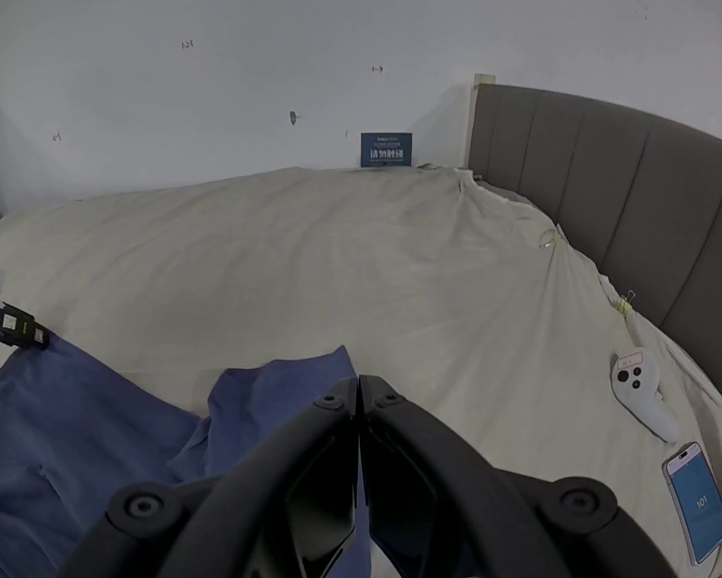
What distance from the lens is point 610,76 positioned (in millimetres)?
814

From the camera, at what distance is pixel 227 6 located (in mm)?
585

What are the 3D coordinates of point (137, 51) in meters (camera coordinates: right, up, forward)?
(-0.738, 0.731, 0.600)

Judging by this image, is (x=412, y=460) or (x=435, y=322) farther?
(x=435, y=322)

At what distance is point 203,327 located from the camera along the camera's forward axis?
0.370m

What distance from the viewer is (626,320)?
0.335m

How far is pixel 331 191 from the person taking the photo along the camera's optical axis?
734 mm

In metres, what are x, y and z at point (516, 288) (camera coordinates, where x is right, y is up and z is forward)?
(0.227, -0.005, 0.414)

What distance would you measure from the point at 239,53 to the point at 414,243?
2.619 ft

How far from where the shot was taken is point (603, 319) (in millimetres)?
346

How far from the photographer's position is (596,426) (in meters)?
0.248

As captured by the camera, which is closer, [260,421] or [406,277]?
[260,421]

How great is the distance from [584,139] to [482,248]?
0.954 ft

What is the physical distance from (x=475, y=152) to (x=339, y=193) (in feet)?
1.523

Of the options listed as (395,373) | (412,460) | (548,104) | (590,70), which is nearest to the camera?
(412,460)

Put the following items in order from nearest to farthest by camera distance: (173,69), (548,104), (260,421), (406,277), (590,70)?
(260,421), (406,277), (548,104), (173,69), (590,70)

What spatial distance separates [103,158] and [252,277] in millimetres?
950

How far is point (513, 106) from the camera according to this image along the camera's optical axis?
0.609 metres

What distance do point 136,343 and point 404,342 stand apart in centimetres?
34.9

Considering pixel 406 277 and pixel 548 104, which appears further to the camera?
pixel 548 104

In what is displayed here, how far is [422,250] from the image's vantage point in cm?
50.3

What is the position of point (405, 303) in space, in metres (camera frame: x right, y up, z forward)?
(0.060, -0.020, 0.407)

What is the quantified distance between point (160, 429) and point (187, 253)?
0.348 m
